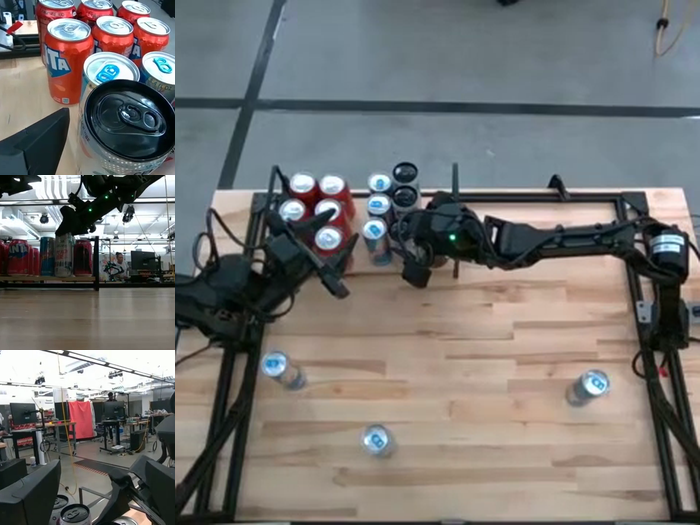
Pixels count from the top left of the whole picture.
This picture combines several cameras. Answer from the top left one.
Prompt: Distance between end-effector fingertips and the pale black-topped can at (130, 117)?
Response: approximately 1.4 cm

